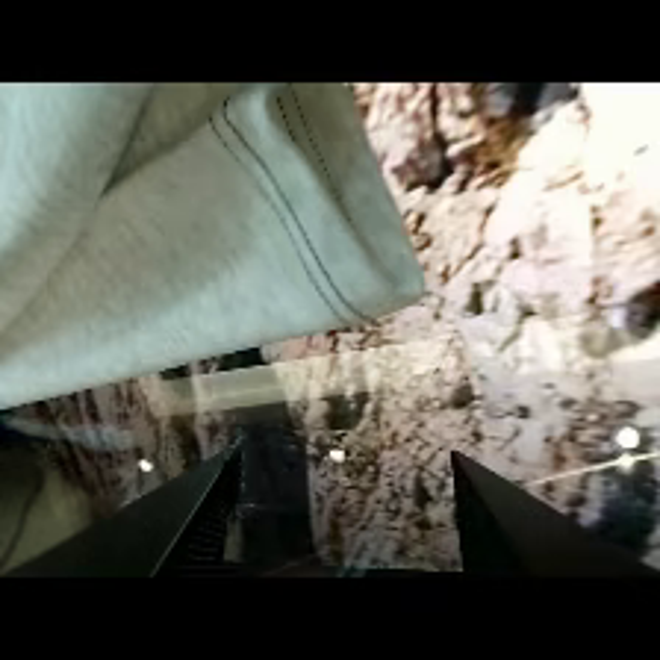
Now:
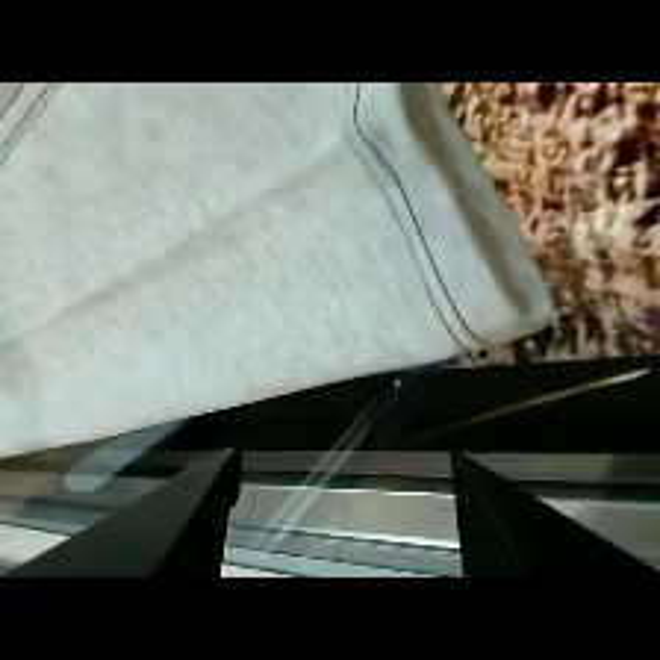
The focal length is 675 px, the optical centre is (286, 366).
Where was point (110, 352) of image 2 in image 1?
hidden
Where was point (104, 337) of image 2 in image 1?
hidden
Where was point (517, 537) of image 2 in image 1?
on the gripper
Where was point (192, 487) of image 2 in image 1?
on the gripper
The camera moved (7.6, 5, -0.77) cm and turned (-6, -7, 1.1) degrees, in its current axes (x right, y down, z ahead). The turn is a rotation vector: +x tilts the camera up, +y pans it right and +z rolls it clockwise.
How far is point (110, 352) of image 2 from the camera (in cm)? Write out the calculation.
Same point in image 1: hidden, so can't triangulate
Depth ≈ 30.7 cm
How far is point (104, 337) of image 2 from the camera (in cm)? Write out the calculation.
Same point in image 1: hidden, so can't triangulate
Depth ≈ 30.4 cm
